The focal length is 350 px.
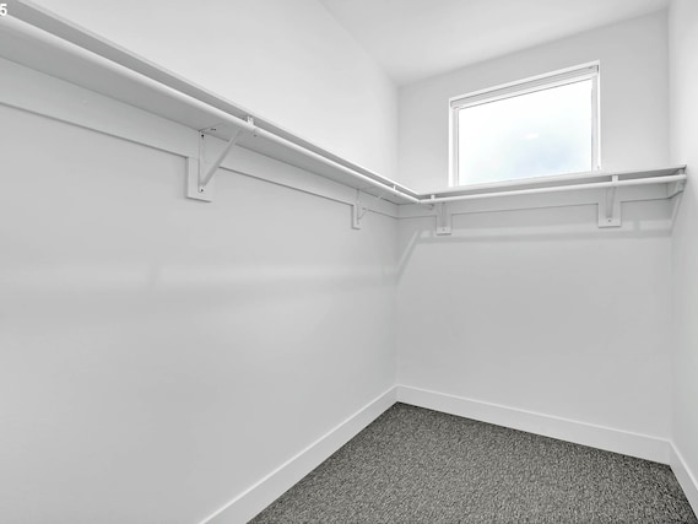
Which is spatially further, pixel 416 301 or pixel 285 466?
pixel 416 301

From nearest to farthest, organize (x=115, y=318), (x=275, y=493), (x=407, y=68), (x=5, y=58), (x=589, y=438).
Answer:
(x=5, y=58), (x=115, y=318), (x=275, y=493), (x=589, y=438), (x=407, y=68)

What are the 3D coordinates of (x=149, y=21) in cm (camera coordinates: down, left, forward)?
(-77, 64, 112)

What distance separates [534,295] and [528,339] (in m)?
0.29

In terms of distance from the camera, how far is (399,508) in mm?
1544

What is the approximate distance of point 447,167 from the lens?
2594 millimetres

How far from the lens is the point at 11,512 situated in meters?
0.84

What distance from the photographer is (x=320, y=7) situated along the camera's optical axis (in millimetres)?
1929

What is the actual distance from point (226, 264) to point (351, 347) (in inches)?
42.4

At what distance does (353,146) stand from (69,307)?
1.74 meters

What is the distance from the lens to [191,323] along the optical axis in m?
1.24

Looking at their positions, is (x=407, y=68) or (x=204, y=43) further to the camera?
(x=407, y=68)

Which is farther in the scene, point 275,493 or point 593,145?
point 593,145

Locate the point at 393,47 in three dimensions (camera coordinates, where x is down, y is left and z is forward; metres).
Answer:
(-1.40, -0.29, 2.29)

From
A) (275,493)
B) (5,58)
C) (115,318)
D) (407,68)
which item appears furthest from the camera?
(407,68)

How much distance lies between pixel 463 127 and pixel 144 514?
2.79 meters

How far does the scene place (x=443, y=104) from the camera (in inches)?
103

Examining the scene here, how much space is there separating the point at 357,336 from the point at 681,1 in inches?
94.2

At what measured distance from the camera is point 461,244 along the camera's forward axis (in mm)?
2510

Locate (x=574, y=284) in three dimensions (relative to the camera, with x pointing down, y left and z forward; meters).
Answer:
(0.14, -1.38, 2.18)

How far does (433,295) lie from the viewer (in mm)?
2608

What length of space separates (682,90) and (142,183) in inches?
96.2

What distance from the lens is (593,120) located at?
86.6 inches
